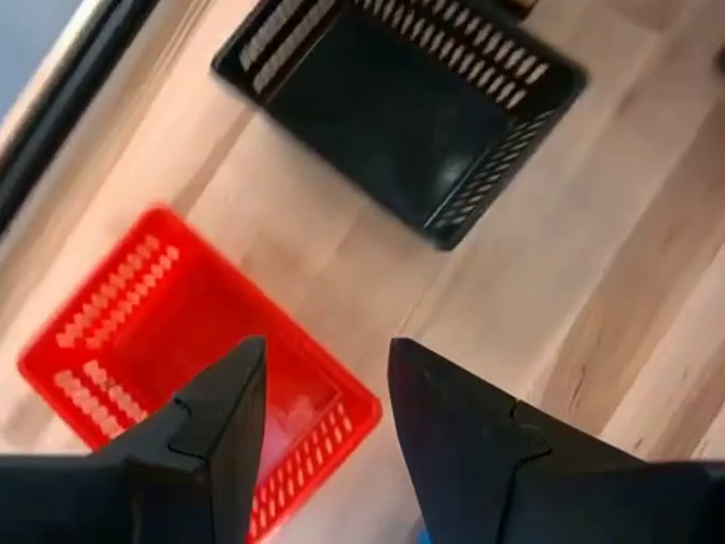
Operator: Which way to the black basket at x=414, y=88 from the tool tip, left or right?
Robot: right
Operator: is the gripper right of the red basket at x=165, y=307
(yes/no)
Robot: yes
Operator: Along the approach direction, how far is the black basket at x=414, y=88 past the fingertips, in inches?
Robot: 8.7 inches
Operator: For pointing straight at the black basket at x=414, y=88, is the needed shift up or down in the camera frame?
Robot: up
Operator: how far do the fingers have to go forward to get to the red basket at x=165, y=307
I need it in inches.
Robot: 7.1 inches
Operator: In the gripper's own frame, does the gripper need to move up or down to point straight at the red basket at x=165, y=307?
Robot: down
